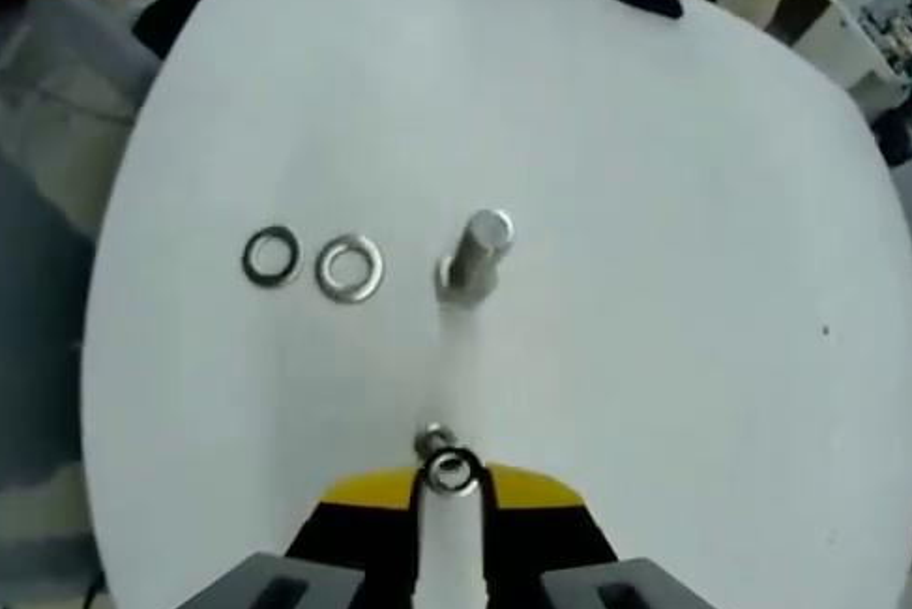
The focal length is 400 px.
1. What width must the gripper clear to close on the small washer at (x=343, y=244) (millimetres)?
34 mm
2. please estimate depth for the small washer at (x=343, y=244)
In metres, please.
0.202 m
